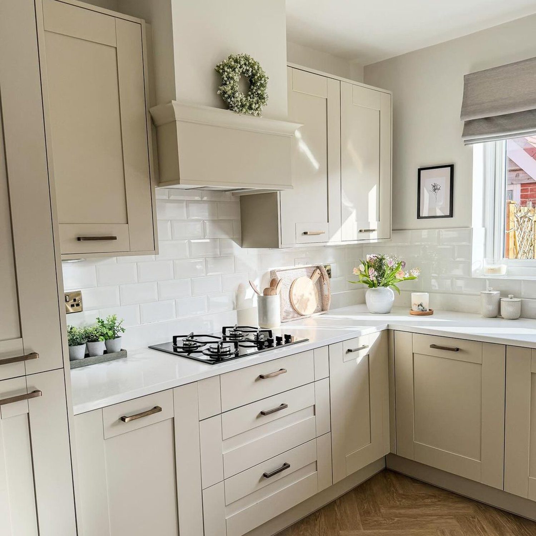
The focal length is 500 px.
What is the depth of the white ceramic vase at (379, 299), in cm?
316.6
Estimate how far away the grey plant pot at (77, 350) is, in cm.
207.6
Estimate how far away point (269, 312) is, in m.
2.77
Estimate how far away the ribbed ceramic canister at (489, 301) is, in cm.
295.7
